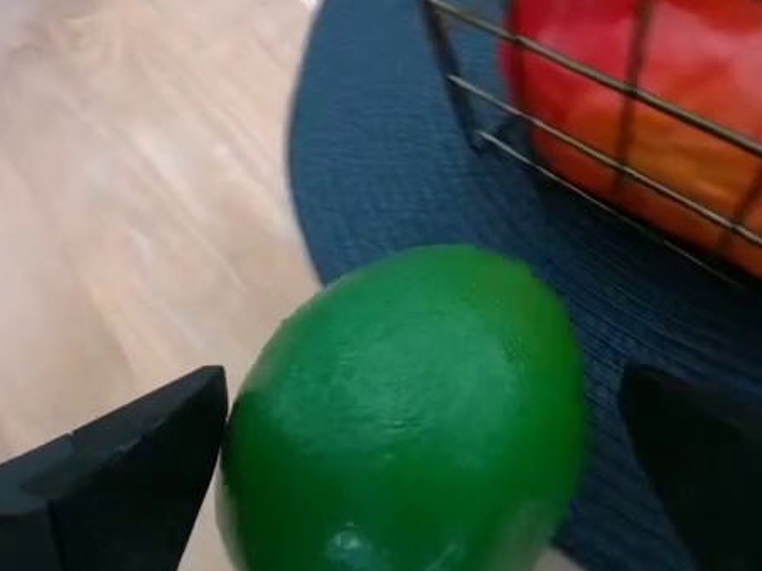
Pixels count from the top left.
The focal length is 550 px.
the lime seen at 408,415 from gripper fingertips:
3 centimetres
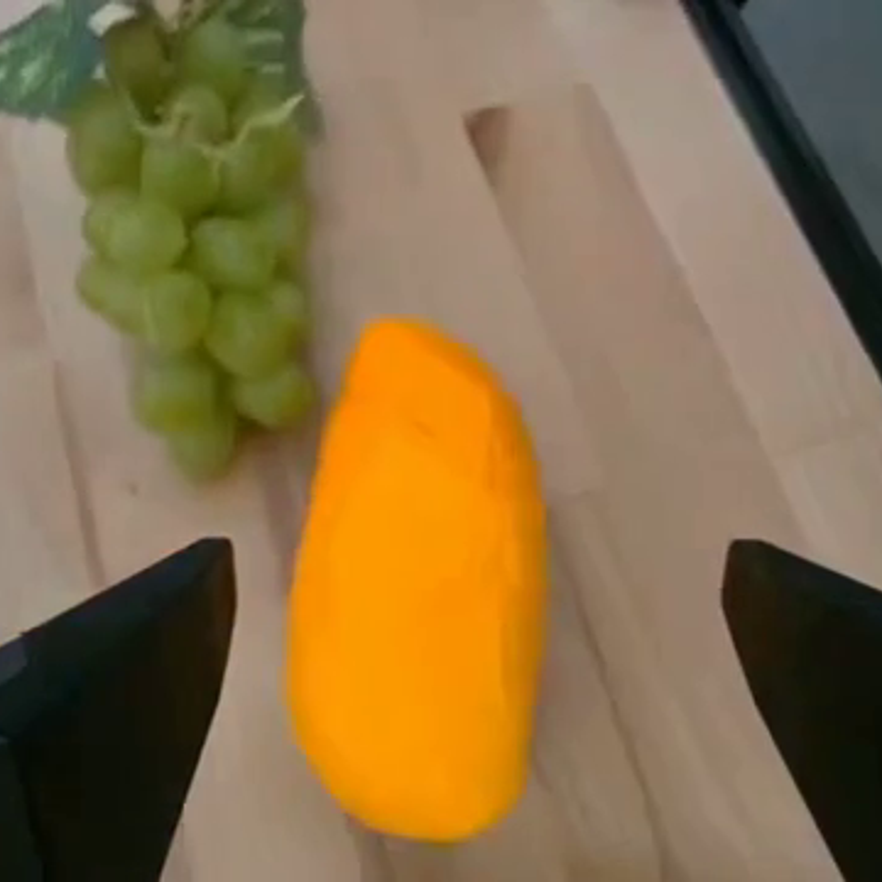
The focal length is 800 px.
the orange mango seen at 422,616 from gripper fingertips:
5 centimetres
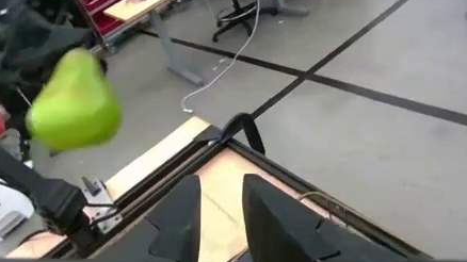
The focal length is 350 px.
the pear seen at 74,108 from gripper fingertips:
20 centimetres
